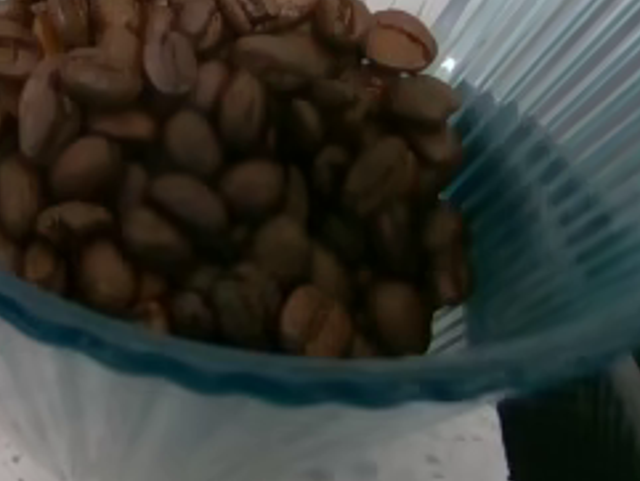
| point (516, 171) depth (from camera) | 122 mm |
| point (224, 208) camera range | 106 mm |
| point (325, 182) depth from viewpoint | 114 mm |
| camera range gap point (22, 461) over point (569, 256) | 145 mm |
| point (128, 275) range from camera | 101 mm |
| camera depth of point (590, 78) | 115 mm |
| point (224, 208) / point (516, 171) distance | 41 mm |
